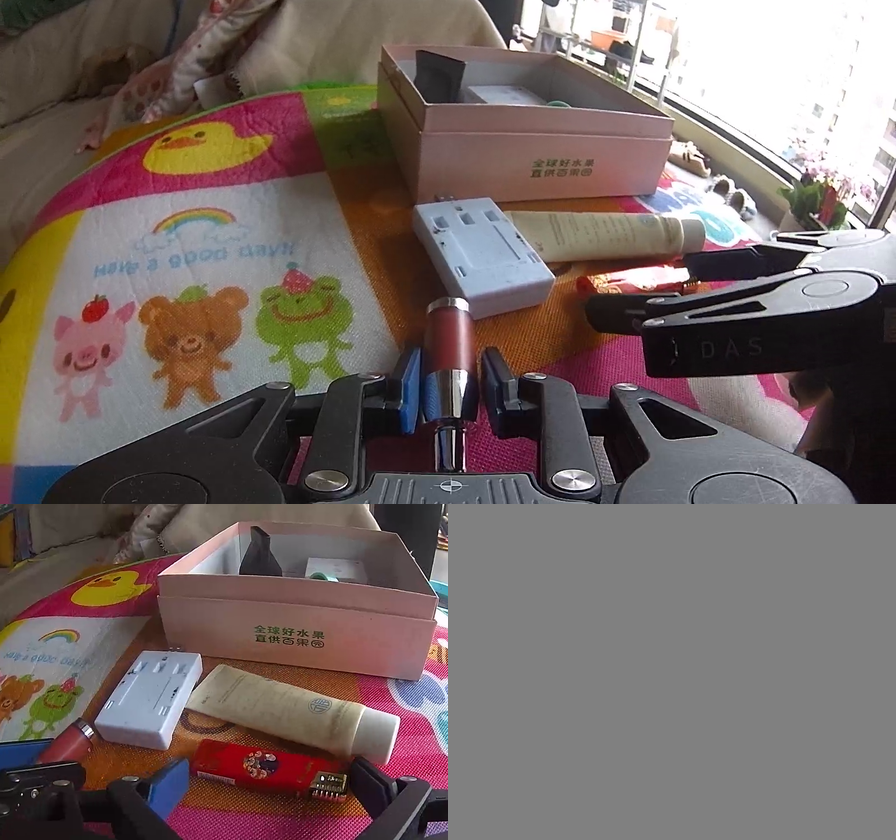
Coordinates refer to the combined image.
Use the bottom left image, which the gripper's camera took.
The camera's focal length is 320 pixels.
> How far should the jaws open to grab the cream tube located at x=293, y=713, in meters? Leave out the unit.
0.031
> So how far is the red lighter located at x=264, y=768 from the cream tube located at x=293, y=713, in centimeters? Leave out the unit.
3.4
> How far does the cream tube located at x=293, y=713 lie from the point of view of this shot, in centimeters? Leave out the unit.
16.8
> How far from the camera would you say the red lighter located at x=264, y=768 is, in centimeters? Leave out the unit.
15.4
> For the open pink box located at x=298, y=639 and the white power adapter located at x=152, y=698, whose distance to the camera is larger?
open pink box
